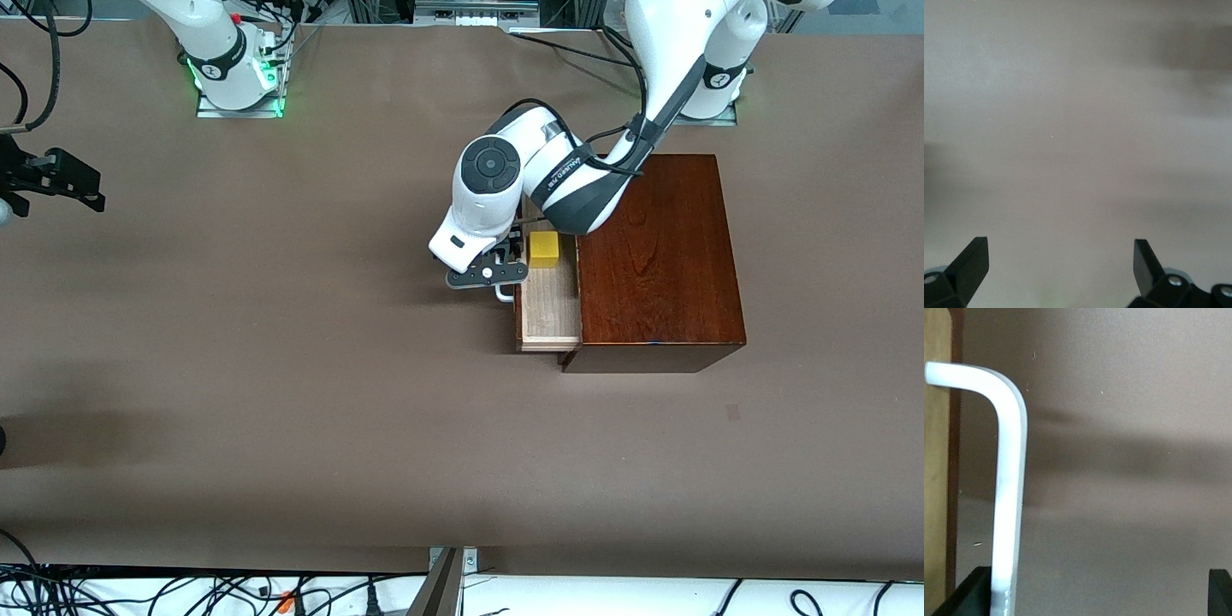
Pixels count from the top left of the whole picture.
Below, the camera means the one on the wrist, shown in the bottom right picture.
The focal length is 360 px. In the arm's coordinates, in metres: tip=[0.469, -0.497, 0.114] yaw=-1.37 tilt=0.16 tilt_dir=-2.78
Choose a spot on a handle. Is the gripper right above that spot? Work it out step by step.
Handle: at (1010, 484)
Spot straight below the gripper: (1108, 482)
Error right in the image: about -0.028 m
Error up in the image: about 0.058 m
Image right, in the arm's axes = (cos(yaw), sin(yaw)) = (cos(-1.37), sin(-1.37)) = (0.199, -0.980)
Image up, in the arm's axes = (-sin(yaw), cos(yaw)) = (0.980, 0.199)
Move = error right * image right + error up * image up = -0.028 * (0.199, -0.980) + 0.058 * (0.980, 0.199) = (0.051, 0.039) m
Target = tip + move = (0.469, -0.497) + (0.051, 0.039) = (0.520, -0.458) m
Length of the move = sqrt(0.051^2 + 0.039^2) = 0.064 m
Lined up (within 0.02 m)? 0.064 >= 0.02, so no
